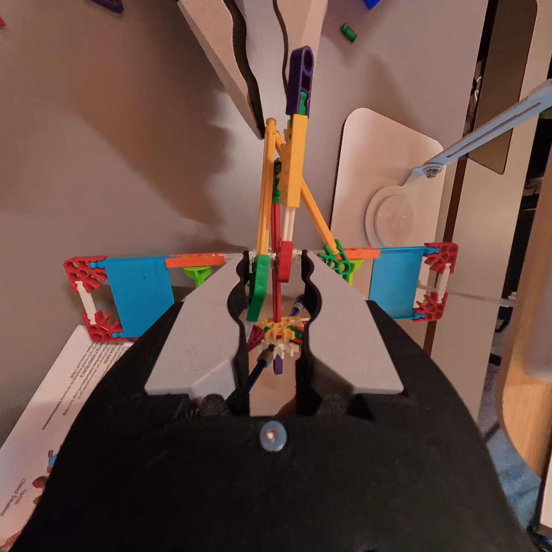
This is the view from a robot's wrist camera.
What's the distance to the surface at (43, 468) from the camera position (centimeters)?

Somewhere near 16.1 cm.

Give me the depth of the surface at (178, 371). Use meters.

Around 0.066 m.

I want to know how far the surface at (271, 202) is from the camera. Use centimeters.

12.6 cm or so.

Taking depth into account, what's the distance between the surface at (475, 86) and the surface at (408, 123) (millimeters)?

Best guess: 153 mm.

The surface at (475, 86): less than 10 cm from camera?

No.

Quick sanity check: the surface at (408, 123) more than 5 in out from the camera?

Yes.

